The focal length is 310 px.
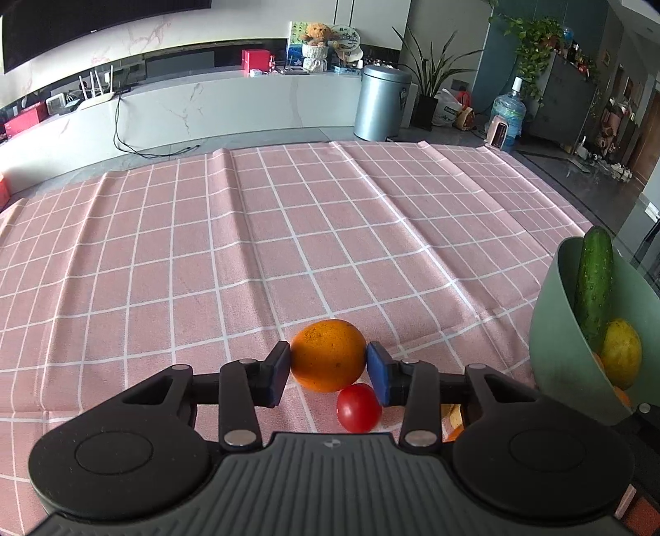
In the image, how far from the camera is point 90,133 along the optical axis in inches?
40.15

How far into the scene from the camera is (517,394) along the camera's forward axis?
0.074 metres

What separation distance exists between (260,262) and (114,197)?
8.91 inches

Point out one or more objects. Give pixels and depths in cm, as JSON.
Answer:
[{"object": "bowl", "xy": [553, 330], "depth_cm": 16.2}, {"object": "red tomato", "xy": [358, 408], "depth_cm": 15.6}, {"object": "cloth", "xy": [248, 247], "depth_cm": 26.1}, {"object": "orange", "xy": [328, 355], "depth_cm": 13.6}]

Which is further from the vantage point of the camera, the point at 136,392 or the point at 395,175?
the point at 395,175

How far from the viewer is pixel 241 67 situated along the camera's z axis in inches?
53.80

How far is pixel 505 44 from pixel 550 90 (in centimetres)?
57.0

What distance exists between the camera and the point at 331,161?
0.399 meters

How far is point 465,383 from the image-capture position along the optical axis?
0.295 feet

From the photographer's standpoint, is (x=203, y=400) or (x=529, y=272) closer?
(x=203, y=400)

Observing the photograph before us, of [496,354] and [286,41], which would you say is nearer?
[496,354]

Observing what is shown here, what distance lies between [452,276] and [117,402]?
0.263 metres

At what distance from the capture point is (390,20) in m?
1.387

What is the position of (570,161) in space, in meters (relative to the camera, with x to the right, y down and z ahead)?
(2.521, -1.210, 2.348)

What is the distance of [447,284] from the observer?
0.855 feet

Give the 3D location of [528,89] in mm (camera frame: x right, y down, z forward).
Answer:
(1668, -1577, 1842)

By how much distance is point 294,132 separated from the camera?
1475 millimetres

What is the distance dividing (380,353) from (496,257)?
0.243 meters
